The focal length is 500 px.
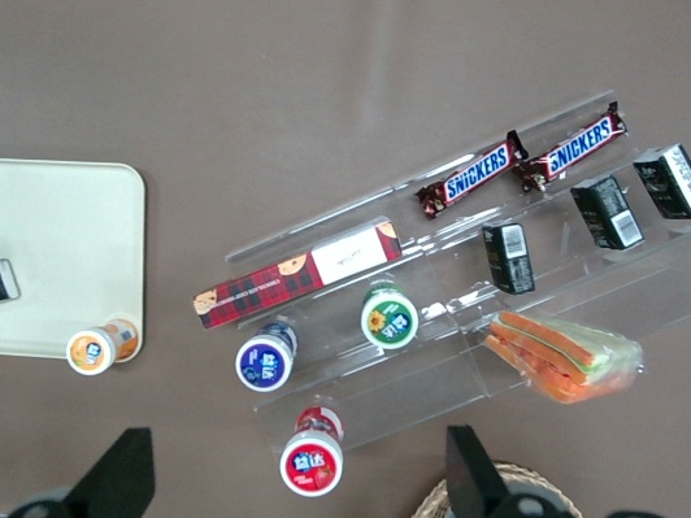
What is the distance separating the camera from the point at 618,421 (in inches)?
25.69

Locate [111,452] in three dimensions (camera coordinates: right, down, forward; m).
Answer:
(-0.059, 0.048, 0.123)

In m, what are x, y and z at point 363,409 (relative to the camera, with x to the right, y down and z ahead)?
(0.023, 0.201, 0.668)

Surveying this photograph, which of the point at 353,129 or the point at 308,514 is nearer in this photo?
the point at 353,129

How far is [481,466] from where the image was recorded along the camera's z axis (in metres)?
0.11

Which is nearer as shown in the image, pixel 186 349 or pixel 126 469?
pixel 126 469

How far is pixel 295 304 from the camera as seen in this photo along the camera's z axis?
2.127ft

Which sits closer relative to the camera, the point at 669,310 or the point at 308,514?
the point at 669,310

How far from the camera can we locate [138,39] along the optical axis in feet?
2.11

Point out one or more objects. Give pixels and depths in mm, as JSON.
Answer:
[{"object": "sandwich", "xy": [563, 356], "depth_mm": 416}, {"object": "cream tray", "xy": [30, 207], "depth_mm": 665}]

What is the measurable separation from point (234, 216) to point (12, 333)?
356mm

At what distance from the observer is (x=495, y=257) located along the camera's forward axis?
0.53 metres

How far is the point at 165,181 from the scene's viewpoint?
65.5 centimetres

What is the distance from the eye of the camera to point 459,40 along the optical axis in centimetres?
62.5

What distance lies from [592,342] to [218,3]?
1.914ft

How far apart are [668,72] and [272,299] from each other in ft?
1.82

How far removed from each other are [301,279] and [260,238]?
134mm

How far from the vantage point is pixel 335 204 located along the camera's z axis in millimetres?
648
